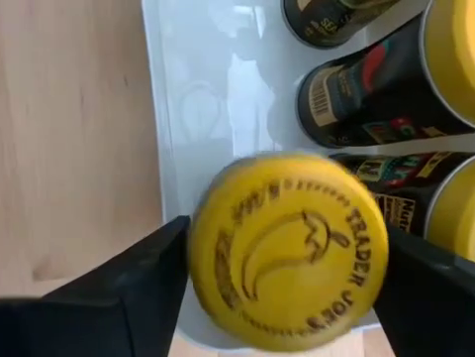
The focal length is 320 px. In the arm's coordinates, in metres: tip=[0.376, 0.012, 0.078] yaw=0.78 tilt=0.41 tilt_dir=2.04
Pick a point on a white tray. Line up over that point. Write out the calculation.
White tray: at (183, 89)
Going straight down, the gripper lands at: (272, 233)
Error right in the picture ≈ -0.034 m
Error up in the picture ≈ 0.068 m
Picture right, in the arm's axes = (cos(yaw), sin(yaw)) = (cos(0.78), sin(0.78)) = (0.711, 0.703)
Picture up, in the arm's axes = (-sin(yaw), cos(yaw)) = (-0.703, 0.711)
Move = error right · picture right + error up · picture up = -0.034 · (0.711, 0.703) + 0.068 · (-0.703, 0.711) = (-0.072, 0.024) m
Target = tip + move = (0.376, 0.012) + (-0.072, 0.024) = (0.304, 0.036) m
Length of the move = √((-0.072)² + 0.024²) = 0.076 m
Lined up already (within 0.02 m)? 0.076 ≥ 0.02, so no
